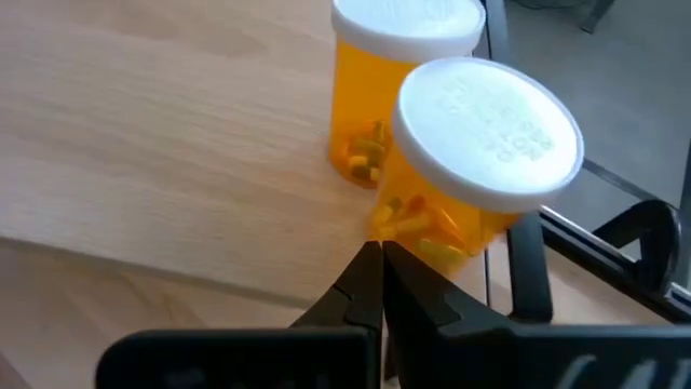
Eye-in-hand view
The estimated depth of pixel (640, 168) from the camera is 1.71 meters.
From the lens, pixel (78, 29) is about 0.18 meters away.
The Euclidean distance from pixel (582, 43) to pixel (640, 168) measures 1.04 meters.
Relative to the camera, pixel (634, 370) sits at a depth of 0.03 meters.
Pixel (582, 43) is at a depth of 2.28 meters.
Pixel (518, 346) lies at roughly 0.03 meters from the camera.
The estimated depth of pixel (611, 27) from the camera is 2.46 meters.
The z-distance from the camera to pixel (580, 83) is 2.02 meters.
